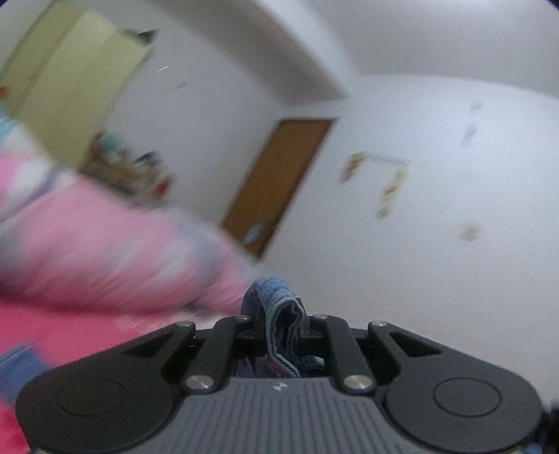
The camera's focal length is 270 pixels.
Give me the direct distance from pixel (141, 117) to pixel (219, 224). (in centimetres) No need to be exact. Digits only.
146
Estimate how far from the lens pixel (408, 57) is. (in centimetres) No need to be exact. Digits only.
190
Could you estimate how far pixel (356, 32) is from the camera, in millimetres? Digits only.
2008
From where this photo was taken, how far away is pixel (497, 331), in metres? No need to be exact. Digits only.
1.01
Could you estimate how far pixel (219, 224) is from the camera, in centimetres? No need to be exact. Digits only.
299
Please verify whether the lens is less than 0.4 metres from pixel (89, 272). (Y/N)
N
